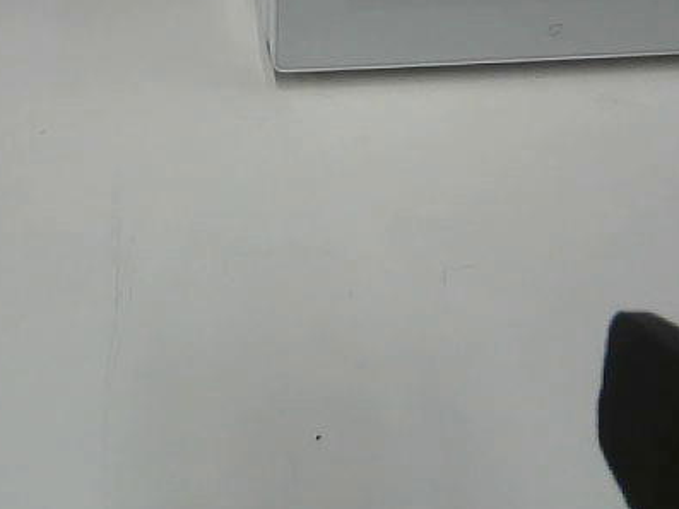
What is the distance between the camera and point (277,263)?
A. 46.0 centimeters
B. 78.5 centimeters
A

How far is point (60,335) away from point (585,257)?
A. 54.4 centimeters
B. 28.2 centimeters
B

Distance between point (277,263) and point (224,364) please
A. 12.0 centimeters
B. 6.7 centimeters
B

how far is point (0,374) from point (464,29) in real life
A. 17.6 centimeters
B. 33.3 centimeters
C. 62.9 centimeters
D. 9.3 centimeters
B

